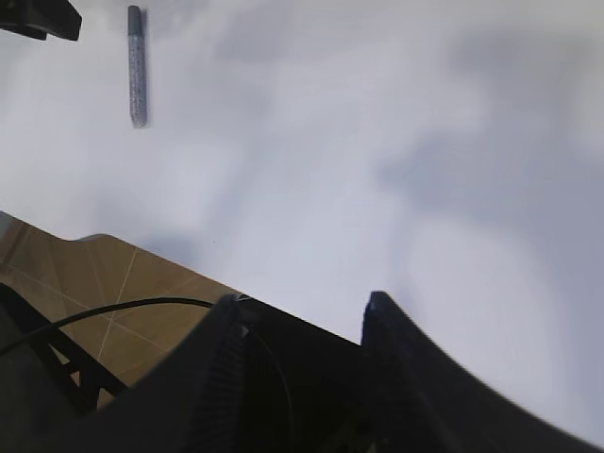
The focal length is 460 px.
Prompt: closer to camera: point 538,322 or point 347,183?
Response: point 538,322

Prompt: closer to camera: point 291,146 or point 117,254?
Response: point 291,146

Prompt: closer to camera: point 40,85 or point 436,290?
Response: point 436,290

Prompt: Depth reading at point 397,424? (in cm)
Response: 8.6cm

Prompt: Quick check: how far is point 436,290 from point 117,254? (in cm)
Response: 127.9cm

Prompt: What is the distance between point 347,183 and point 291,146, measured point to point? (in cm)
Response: 6.5cm

